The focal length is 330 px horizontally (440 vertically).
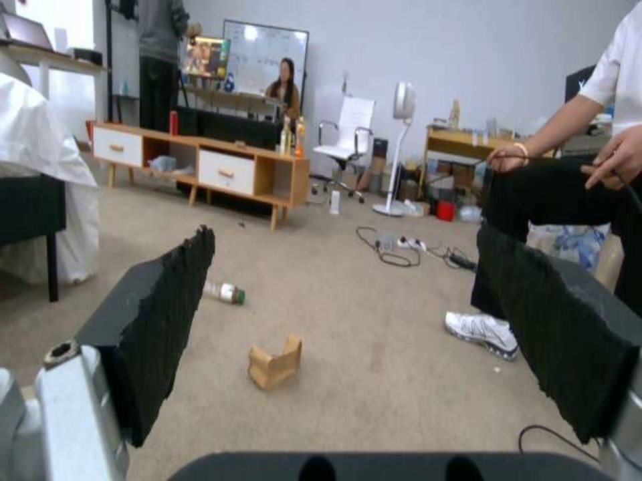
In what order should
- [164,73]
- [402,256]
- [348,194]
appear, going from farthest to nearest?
1. [348,194]
2. [164,73]
3. [402,256]

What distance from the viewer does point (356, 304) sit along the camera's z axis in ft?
4.696

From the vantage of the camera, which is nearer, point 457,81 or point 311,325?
point 311,325

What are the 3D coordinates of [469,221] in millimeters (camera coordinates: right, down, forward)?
(1684, -149, 3670)

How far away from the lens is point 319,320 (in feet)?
4.143

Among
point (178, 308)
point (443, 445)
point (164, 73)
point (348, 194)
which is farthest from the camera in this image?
point (348, 194)

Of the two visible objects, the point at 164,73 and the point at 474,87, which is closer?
the point at 164,73

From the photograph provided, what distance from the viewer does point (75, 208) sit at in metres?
1.085

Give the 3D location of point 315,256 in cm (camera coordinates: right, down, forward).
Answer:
(-3.4, 7.6, 190.6)

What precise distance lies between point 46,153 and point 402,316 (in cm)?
133.4

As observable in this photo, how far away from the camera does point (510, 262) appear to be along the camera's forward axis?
0.098 metres

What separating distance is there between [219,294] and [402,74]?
4.119 metres

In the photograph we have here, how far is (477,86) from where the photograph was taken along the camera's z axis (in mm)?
4410

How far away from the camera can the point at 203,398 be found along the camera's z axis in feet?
2.702

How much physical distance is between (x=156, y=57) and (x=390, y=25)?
313.4 centimetres

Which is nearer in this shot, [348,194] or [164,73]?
[164,73]

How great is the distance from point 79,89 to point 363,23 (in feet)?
11.853

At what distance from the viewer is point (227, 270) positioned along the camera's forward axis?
4.985 ft

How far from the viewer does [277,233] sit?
7.136 feet

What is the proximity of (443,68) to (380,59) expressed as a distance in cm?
87.4

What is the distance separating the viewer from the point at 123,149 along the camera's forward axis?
7.890ft

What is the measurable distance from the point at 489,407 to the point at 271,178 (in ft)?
5.944

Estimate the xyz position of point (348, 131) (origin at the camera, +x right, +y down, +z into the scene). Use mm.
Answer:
(307, -948, 3790)
